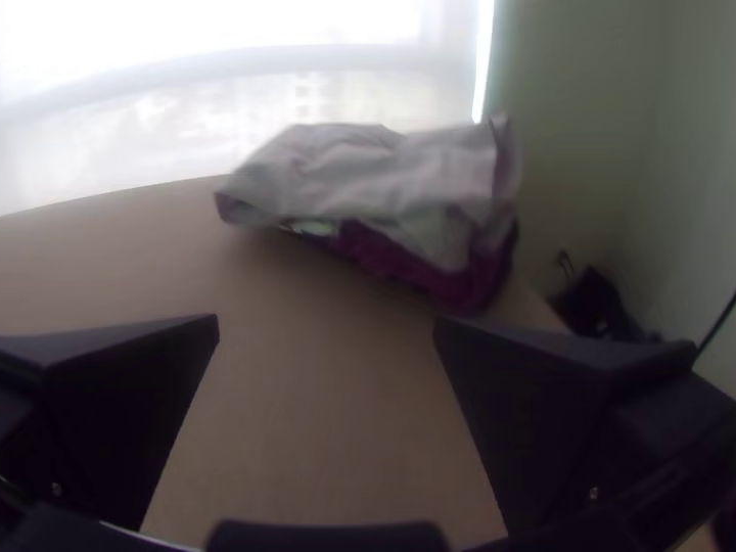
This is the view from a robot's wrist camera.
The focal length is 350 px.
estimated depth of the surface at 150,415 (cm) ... 6.4
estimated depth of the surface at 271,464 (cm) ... 20.0
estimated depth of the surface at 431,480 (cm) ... 22.6
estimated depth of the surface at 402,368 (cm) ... 28.9
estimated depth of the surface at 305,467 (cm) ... 20.6
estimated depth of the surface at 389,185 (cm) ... 27.6
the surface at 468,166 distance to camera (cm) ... 32.1
